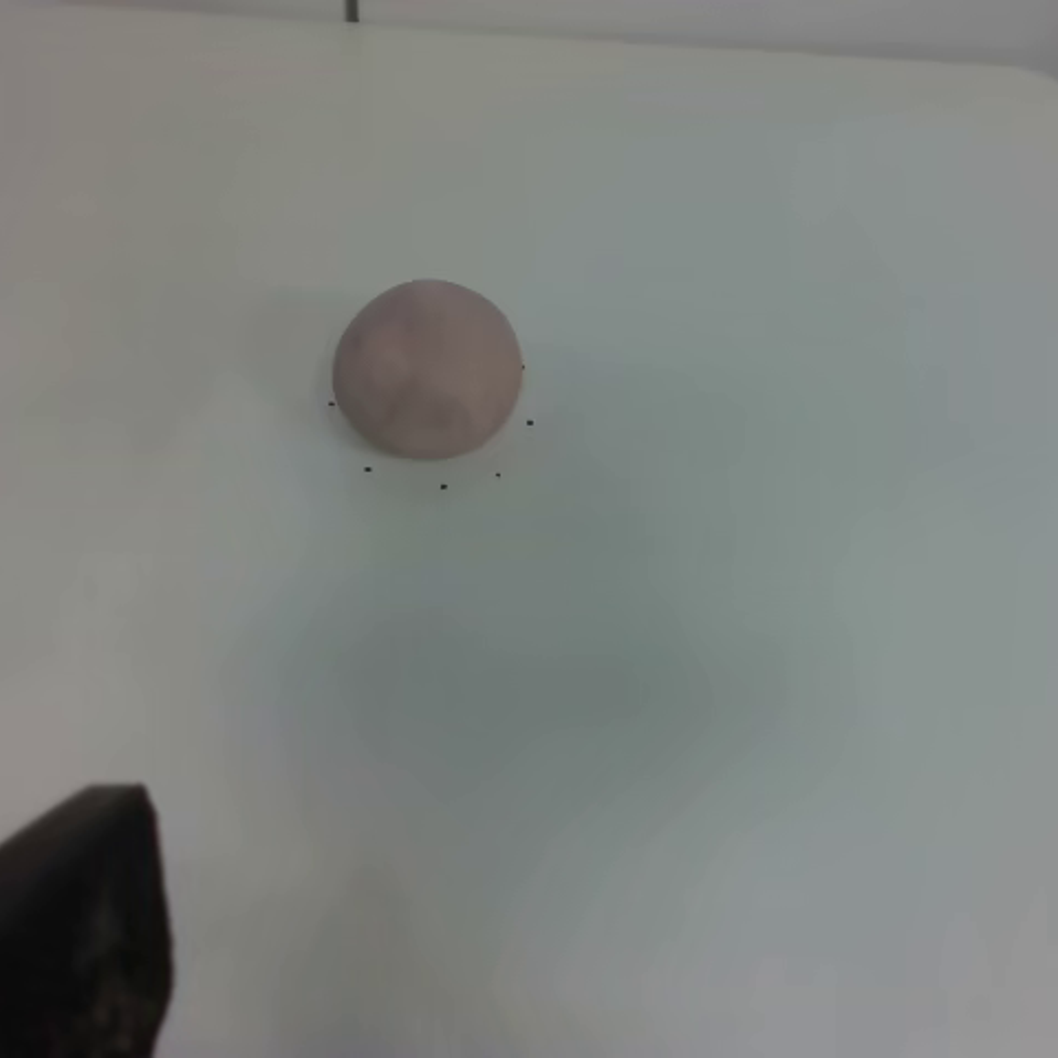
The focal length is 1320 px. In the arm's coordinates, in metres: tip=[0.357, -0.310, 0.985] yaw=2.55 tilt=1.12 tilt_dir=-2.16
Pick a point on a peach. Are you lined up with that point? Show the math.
Peach: at (428, 366)
Going straight down, the gripper lands: below the picture
Offset right in the picture: about -0.073 m
Offset up in the picture: about 0.306 m
Picture right, in the arm's axes = (cos(yaw), sin(yaw)) = (cos(2.55), sin(2.55)) = (-0.830, 0.558)
Picture up, in the arm's axes = (-sin(yaw), cos(yaw)) = (-0.558, -0.830)
Move = offset right * picture right + offset up * picture up = -0.073 * (-0.830, 0.558) + 0.306 * (-0.558, -0.830) = (-0.110, -0.295) m
New position = tip + move = (0.357, -0.310) + (-0.110, -0.295) = (0.247, -0.605) m
Distance to move = sqrt((-0.110)^2 + (-0.295)^2) = 0.315 m
Lined up (within 0.02 m)? 0.315 >= 0.02, so no
